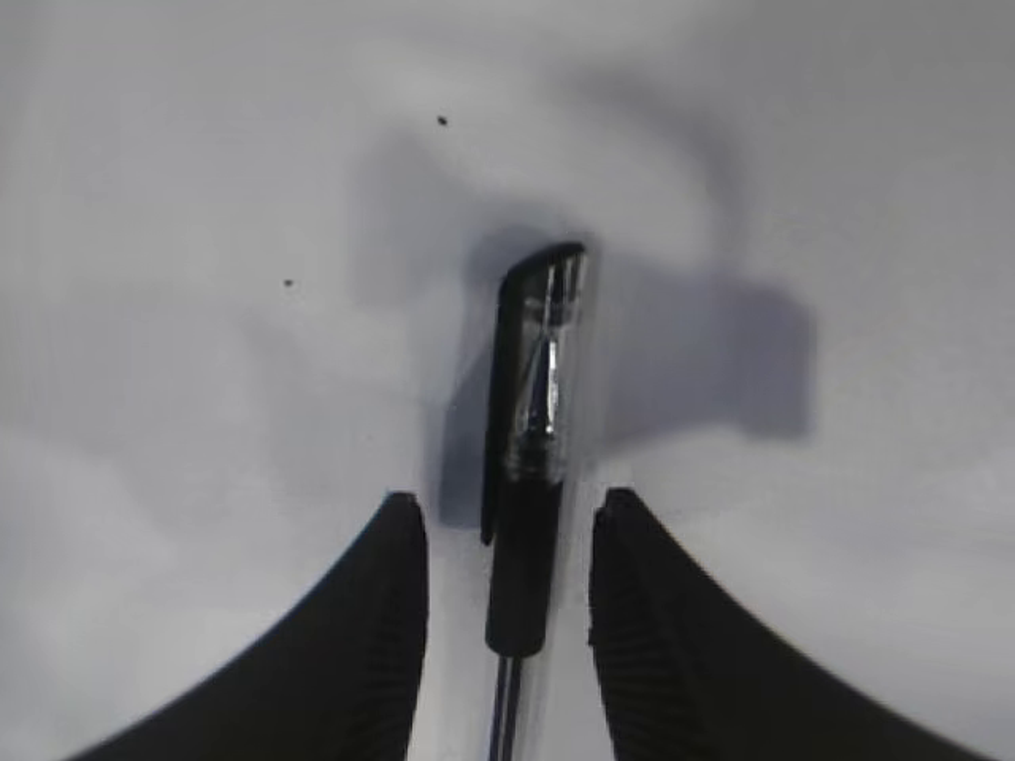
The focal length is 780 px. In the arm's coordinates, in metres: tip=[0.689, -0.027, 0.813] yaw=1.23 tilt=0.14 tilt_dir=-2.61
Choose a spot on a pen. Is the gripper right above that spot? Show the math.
Pen: at (533, 428)
Going straight down, the gripper lands at: (505, 501)
Offset right in the picture ≈ 0.004 m
Offset up in the picture ≈ 0.012 m
Picture right, in the arm's axes = (cos(yaw), sin(yaw)) = (cos(1.23), sin(1.23)) = (0.334, 0.942)
Picture up, in the arm's axes = (-sin(yaw), cos(yaw)) = (-0.942, 0.334)
Move = offset right × picture right + offset up × picture up = 0.004 × (0.334, 0.942) + 0.012 × (-0.942, 0.334) = (-0.010, 0.008) m
Goal = tip + move = (0.689, -0.027) + (-0.010, 0.008) = (0.679, -0.019) m
Length of the move = √((-0.010)² + 0.008²) = 0.013 m
Lined up (within 0.02 m)? 0.013 < 0.02, so yes
